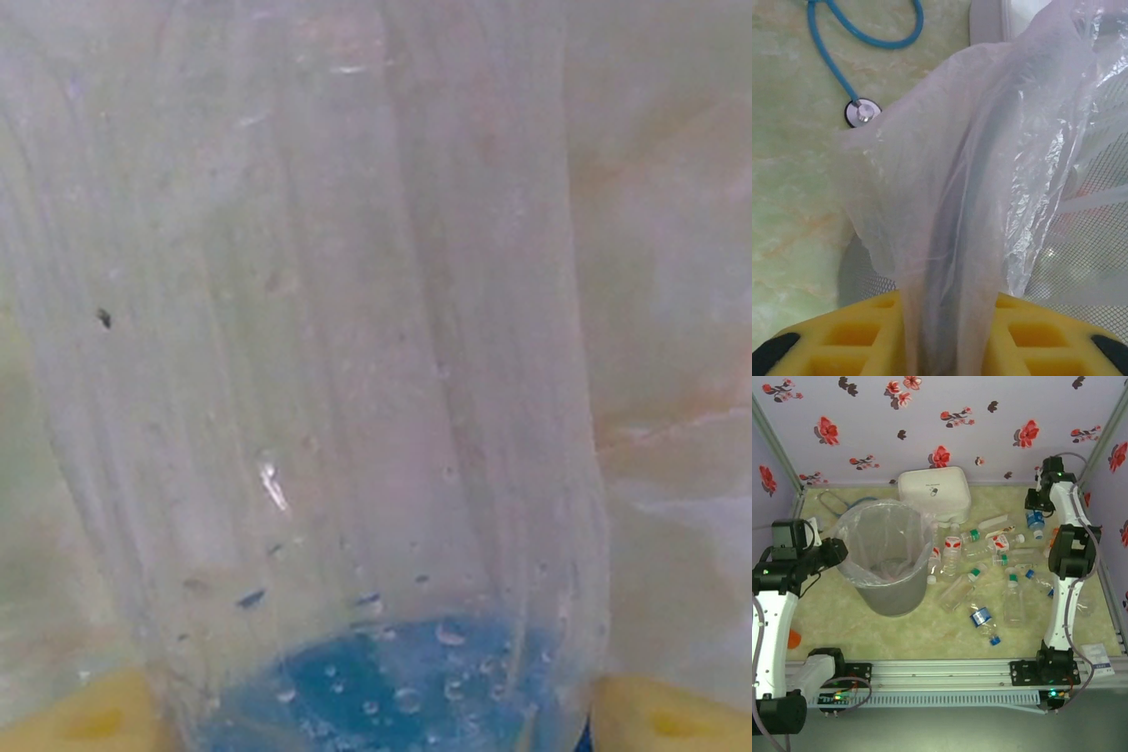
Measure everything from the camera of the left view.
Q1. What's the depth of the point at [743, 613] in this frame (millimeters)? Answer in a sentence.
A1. From where the picture was taken, the point at [743, 613] is about 168 mm away.

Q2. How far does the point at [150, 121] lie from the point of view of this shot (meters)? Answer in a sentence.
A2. From the lens, the point at [150, 121] is about 0.154 m away.

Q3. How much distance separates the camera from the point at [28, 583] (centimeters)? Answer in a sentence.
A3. Seen from the camera, the point at [28, 583] lies at a depth of 17.5 cm.

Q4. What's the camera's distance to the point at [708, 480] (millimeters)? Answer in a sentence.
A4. From the viewpoint of this photo, the point at [708, 480] is 167 mm away.

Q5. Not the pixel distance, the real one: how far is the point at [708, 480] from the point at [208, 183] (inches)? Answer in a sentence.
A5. The 3D distance between the point at [708, 480] and the point at [208, 183] comes to 3.8 in.

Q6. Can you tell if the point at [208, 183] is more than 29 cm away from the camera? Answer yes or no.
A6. No

